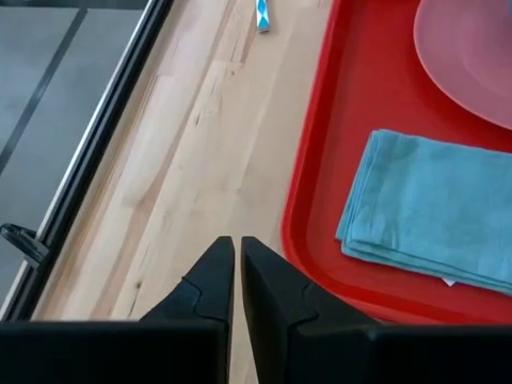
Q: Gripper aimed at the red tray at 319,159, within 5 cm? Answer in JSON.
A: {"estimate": false}
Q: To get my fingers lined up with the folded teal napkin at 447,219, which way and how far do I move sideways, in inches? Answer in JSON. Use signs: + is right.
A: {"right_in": 7.5}
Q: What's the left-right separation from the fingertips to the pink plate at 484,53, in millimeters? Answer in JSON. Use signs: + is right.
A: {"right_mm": 259}
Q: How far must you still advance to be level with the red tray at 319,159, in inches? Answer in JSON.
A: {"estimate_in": 9.5}
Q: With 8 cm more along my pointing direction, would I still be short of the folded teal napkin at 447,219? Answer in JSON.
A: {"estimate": true}
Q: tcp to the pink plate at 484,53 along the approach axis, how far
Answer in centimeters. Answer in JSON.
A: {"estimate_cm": 26.7}
